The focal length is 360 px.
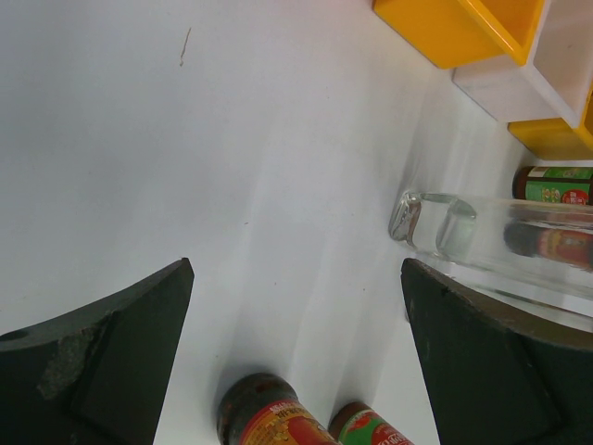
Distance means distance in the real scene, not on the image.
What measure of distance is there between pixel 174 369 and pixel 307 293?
117 mm

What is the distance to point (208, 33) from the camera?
0.23 meters

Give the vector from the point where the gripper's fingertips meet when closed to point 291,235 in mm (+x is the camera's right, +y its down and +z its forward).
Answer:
(-5, -9, 141)

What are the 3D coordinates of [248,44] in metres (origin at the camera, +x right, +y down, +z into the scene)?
(-0.035, -0.125, 0.248)

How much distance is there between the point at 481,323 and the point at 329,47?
25.8cm

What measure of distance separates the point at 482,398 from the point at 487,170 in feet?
1.31

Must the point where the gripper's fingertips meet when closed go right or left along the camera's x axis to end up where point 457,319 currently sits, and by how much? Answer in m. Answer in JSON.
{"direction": "right", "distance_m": 0.044}

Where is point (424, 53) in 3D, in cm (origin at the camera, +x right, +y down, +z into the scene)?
(11.7, -16.1, 33.5)

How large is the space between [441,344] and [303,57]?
235 mm

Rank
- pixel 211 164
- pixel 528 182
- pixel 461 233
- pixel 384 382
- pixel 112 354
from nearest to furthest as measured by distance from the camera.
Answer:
pixel 112 354
pixel 211 164
pixel 461 233
pixel 384 382
pixel 528 182

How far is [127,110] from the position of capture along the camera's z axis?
214mm

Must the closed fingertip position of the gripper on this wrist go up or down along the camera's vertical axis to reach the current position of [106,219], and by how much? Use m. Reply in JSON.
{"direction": "up", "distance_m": 0.021}

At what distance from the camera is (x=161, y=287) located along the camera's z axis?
11.9 cm

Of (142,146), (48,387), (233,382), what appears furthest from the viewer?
(233,382)

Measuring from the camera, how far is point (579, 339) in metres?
0.07

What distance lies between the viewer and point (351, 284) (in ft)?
1.10

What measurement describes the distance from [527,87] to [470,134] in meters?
0.07

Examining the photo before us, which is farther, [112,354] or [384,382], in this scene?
[384,382]

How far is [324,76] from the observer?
0.937ft

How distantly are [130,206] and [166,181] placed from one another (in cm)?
2.7

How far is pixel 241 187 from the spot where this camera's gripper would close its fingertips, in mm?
127

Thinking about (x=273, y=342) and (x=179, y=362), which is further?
(x=273, y=342)

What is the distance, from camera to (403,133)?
1.121 ft

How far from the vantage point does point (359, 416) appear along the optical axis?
33.6 centimetres

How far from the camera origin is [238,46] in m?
0.24

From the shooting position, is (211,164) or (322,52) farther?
(322,52)

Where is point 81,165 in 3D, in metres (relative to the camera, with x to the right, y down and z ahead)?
(-0.125, -0.034, 0.205)
